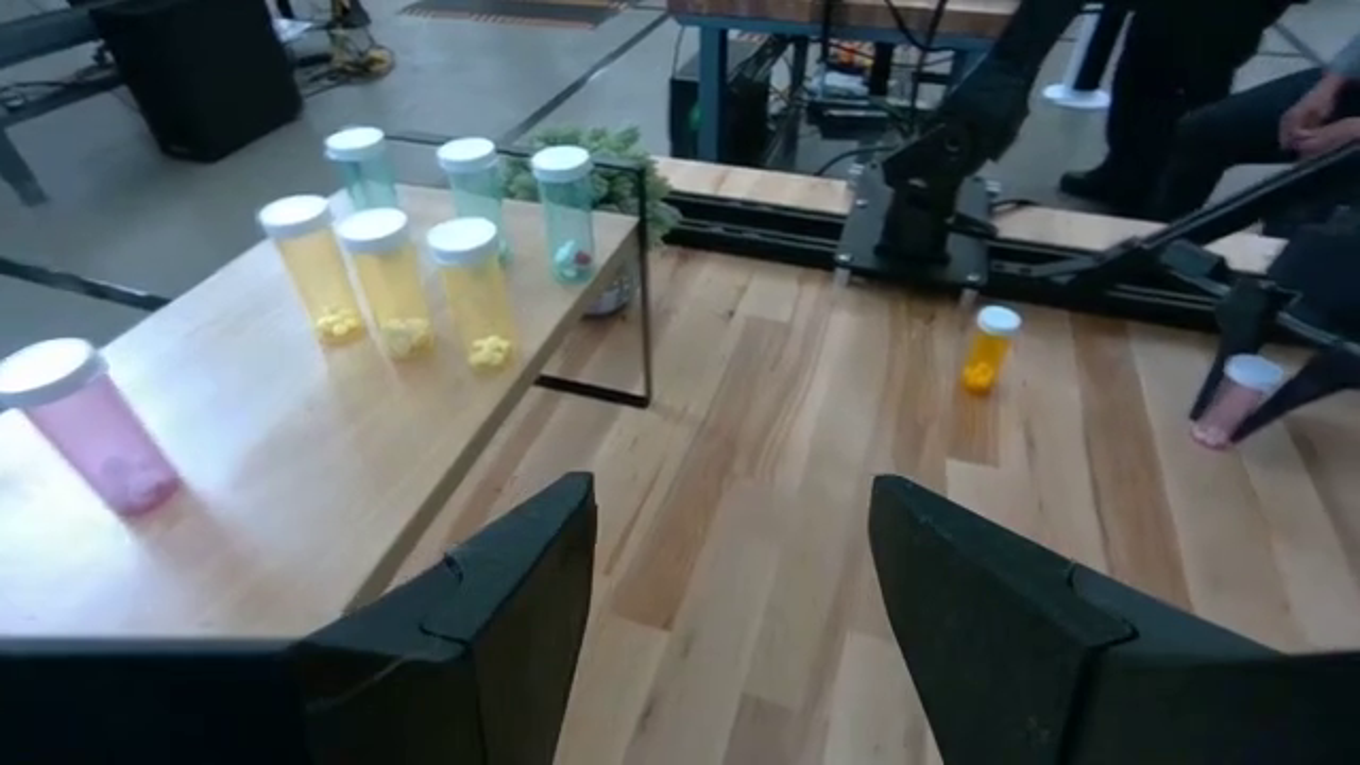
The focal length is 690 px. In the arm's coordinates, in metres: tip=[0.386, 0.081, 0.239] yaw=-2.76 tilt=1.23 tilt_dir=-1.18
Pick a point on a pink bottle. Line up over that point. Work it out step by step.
Pink bottle: pixel (58, 389)
Where the gripper would land: below the image
Gap right in the image ≈ -0.202 m
Gap up in the image ≈ 0.085 m
Image right, in the arm's axes = (cos(yaw), sin(yaw)) = (cos(-2.76), sin(-2.76)) = (-0.928, -0.372)
Image up, in the arm's axes = (-sin(yaw), cos(yaw)) = (0.372, -0.928)
Move = gap right × image right + gap up × image up = -0.202 × (-0.928, -0.372) + 0.085 × (0.372, -0.928) = (0.219, -0.004) m
Goal = tip + move = (0.386, 0.081) + (0.219, -0.004) = (0.605, 0.077) m
Length of the move = √(0.219² + (-0.004)²) = 0.219 m
Lined up before the move (within 0.02 m)? 0.219 ≥ 0.02, so no
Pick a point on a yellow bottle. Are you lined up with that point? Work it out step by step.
Yellow bottle: pixel (294, 215)
Where the gripper would land: below the image
Gap right in the image ≈ -0.174 m
Gap up in the image ≈ 0.189 m
Image right, in the arm's axes = (cos(yaw), sin(yaw)) = (cos(-2.76), sin(-2.76)) = (-0.928, -0.372)
Image up, in the arm's axes = (-sin(yaw), cos(yaw)) = (0.372, -0.928)
Move = gap right × image right + gap up × image up = -0.174 × (-0.928, -0.372) + 0.189 × (0.372, -0.928) = (0.232, -0.111) m
Goal = tip + move = (0.386, 0.081) + (0.232, -0.111) = (0.618, -0.030) m
Length of the move = √(0.232² + (-0.111)²) = 0.257 m
Lined up (within 0.02 m)? 0.257 ≥ 0.02, so no
